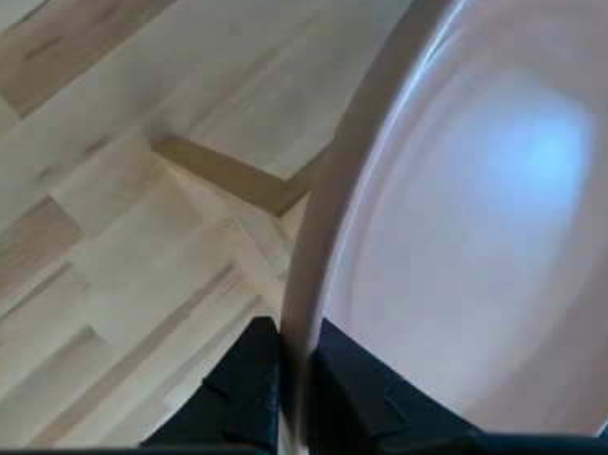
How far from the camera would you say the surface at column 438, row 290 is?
approx. 155mm
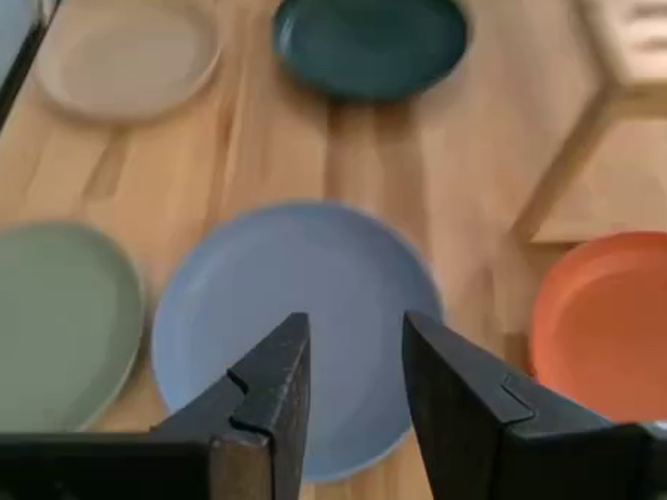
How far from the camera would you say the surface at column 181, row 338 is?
approx. 340mm
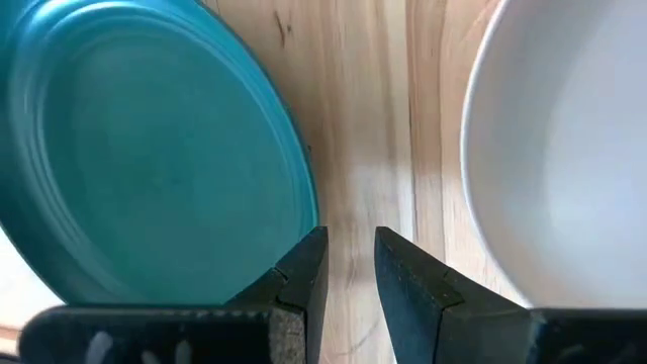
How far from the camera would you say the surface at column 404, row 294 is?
approx. 76mm
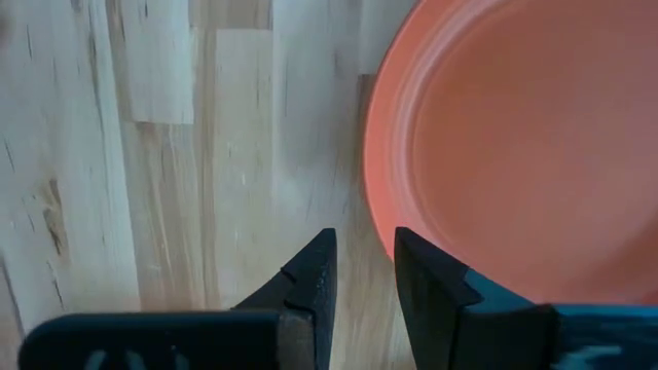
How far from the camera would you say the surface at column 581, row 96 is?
approx. 163mm
